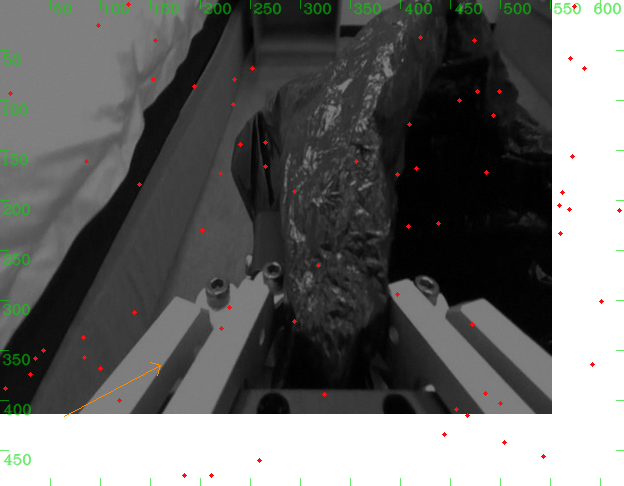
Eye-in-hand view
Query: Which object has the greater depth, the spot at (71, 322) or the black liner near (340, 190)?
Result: the spot at (71, 322)
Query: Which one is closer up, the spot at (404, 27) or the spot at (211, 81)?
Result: the spot at (404, 27)
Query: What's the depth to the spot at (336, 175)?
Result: 8.9 centimeters
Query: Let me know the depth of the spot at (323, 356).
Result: 7.6 centimeters
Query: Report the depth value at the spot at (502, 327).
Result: 7.4 centimeters
